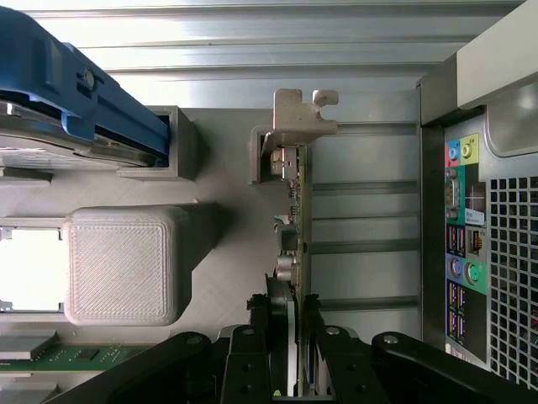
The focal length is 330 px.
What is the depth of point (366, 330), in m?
0.23
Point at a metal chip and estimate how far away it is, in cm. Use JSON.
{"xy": [24, 269], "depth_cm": 19.9}
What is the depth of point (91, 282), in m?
0.08
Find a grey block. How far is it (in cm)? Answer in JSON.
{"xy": [122, 266], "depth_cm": 7.7}
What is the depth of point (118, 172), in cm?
17.7
